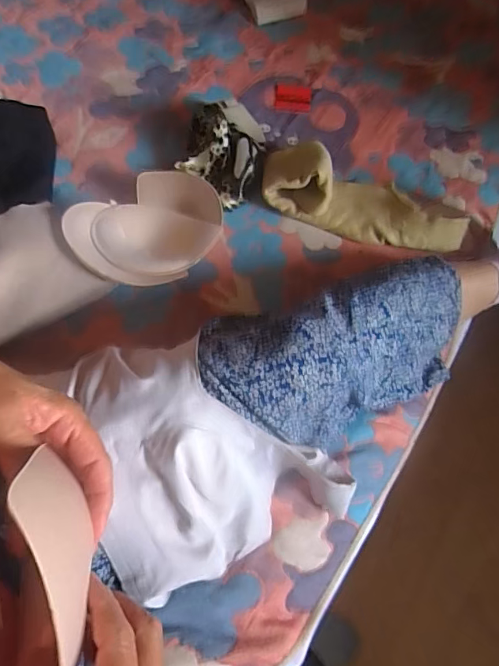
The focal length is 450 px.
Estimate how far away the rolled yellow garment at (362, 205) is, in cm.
63.5
